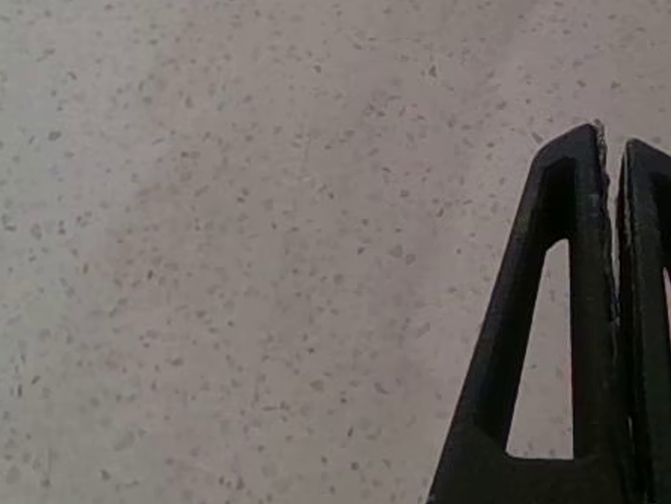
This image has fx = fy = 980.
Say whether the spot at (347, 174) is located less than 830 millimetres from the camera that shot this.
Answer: yes
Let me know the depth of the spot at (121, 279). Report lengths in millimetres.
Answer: approx. 336 millimetres
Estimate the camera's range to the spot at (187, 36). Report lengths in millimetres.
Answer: approx. 382 millimetres
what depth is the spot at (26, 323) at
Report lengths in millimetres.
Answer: approx. 333 millimetres
